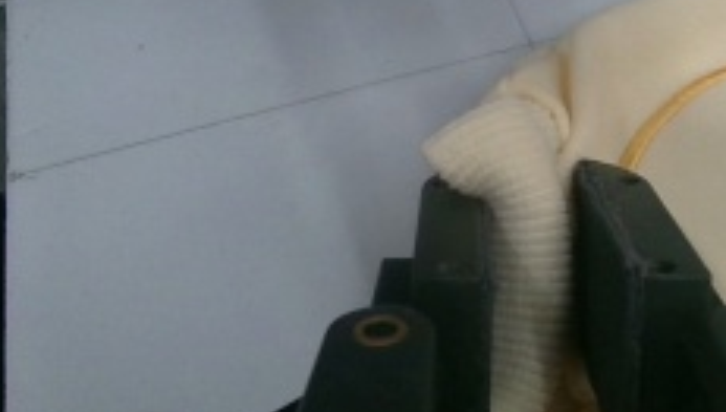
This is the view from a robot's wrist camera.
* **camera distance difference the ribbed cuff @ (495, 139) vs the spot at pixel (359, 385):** 3.0 centimetres
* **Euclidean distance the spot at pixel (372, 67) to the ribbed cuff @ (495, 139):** 6.0 centimetres
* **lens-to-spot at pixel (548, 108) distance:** 9.6 centimetres
